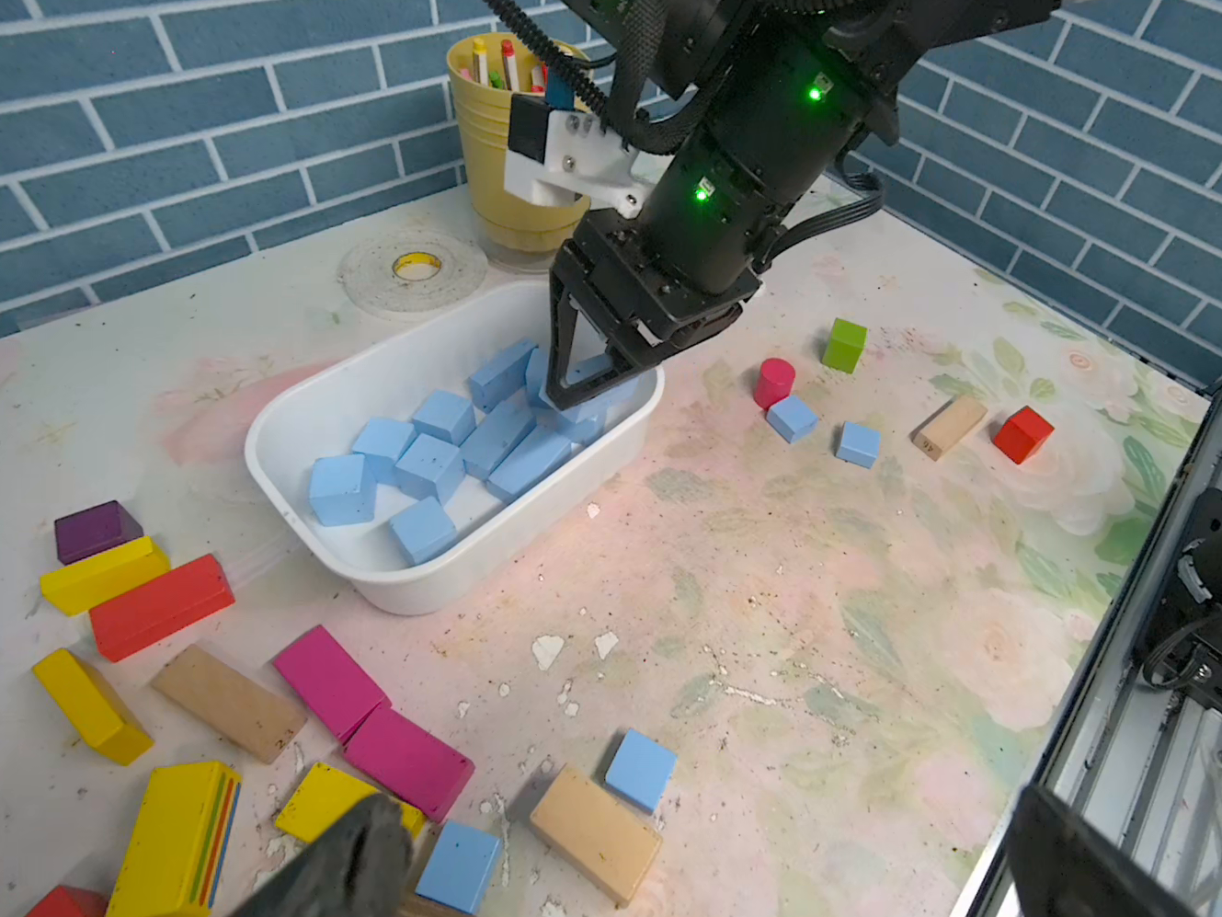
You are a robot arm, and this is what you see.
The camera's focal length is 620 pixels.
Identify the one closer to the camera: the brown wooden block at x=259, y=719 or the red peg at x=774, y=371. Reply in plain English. Of the red peg at x=774, y=371 and the brown wooden block at x=259, y=719, the one nearer the lens is the brown wooden block.
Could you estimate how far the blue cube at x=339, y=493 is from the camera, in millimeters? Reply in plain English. In camera coordinates, the blue cube at x=339, y=493 has a depth of 375 millimeters.
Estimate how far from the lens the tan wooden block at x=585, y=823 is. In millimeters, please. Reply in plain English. The camera sees the tan wooden block at x=585, y=823 at a depth of 295 millimeters.
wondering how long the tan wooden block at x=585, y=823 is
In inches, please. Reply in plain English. Physically, the tan wooden block at x=585, y=823 is about 2.3 inches in length.
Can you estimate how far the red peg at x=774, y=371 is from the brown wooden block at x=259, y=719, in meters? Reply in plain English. Straight-line distance, the brown wooden block at x=259, y=719 to the red peg at x=774, y=371: 0.388 meters.
